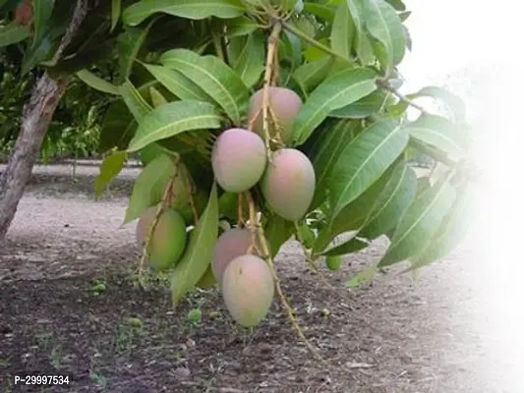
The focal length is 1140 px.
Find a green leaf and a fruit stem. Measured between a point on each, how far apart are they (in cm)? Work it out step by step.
Green leaf: pixel (197, 251), depth ≈ 177.4 cm
Fruit stem: pixel (277, 280), depth ≈ 165.2 cm
Offset across the image ≈ 12.9 cm
Depth offset = 177.4 − 165.2 = 12.2 cm
Straight-line distance = √(offset across the image² + depth offset²) = √(12.9² + 12.2²) = 17.8 cm
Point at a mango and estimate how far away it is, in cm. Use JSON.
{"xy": [248, 289], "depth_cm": 161.4}
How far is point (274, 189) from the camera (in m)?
1.606
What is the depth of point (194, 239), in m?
1.790
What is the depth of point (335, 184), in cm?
167.4
